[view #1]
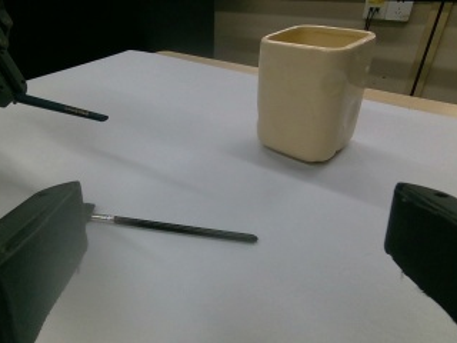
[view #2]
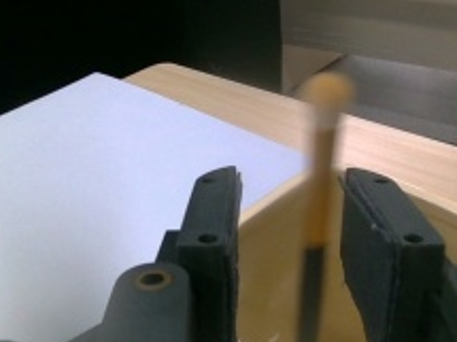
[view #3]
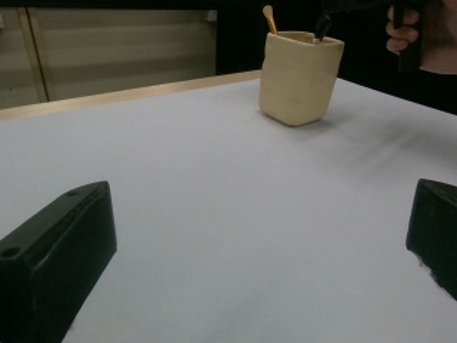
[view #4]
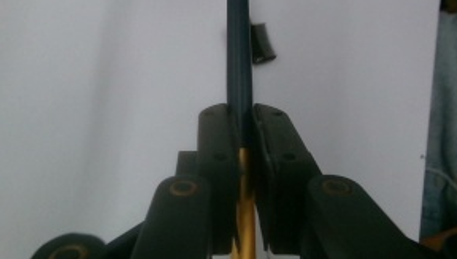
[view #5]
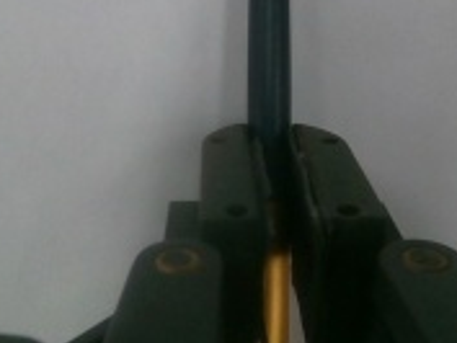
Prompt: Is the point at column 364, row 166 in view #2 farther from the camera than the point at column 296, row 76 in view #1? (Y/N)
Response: Y

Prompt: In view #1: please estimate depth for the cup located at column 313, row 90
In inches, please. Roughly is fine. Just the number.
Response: 10

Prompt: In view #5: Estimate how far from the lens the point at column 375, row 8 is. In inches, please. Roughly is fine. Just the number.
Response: 4

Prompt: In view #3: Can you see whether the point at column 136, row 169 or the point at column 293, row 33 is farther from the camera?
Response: point at column 293, row 33

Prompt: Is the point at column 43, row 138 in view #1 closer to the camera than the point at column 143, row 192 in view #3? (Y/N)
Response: N

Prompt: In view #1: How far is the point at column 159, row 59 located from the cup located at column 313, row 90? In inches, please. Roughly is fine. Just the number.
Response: 18

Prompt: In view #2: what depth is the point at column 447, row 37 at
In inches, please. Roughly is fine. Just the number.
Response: 52

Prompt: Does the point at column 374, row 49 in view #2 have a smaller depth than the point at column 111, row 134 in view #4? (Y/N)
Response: N

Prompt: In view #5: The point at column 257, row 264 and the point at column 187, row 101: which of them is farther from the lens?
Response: point at column 187, row 101

